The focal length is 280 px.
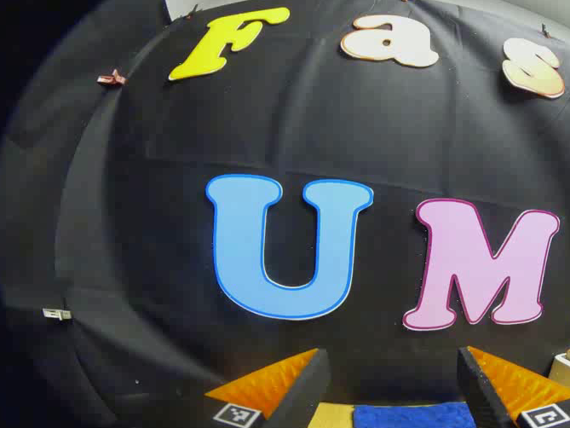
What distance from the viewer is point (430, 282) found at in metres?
0.454

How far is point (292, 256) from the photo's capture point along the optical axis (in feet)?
1.694

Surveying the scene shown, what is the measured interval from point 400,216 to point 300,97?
0.374 meters

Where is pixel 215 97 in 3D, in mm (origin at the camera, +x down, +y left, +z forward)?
(-324, 204, 628)

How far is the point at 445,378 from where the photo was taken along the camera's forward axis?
0.448 metres

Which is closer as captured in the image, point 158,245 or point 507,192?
point 507,192

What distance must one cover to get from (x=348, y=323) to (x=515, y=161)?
0.547 metres

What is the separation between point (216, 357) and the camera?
1.980ft

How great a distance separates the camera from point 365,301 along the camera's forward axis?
489mm

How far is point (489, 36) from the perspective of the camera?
18.72 inches

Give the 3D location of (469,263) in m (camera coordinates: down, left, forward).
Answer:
(0.111, -0.354, 0.433)

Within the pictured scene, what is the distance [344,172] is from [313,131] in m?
0.124

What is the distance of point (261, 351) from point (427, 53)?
0.926m

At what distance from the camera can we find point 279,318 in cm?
51.4

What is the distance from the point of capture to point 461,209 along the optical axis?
444 millimetres

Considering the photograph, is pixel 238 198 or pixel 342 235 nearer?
pixel 342 235

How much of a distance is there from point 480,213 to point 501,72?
0.468m

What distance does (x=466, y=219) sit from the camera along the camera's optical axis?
43.9cm

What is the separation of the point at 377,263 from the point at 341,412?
19.69 inches

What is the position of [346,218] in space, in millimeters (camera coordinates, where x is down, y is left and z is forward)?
(10, -114, 497)
